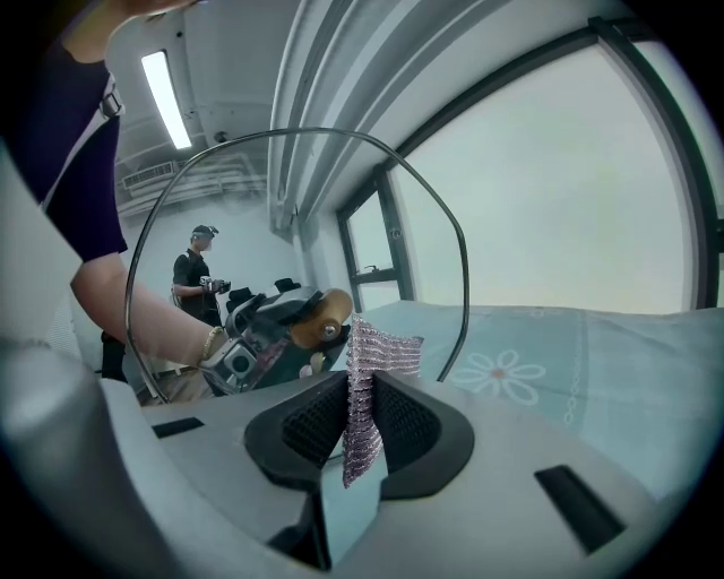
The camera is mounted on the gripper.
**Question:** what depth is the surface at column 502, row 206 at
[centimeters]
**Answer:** Around 65.2 cm

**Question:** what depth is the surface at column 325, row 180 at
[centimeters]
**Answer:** Around 161.7 cm

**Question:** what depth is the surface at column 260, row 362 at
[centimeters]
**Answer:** Around 15.5 cm

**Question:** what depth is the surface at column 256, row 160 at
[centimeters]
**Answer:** Around 218.1 cm

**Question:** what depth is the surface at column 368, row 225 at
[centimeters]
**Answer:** Around 174.0 cm

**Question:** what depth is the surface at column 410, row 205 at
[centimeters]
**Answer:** Around 120.9 cm

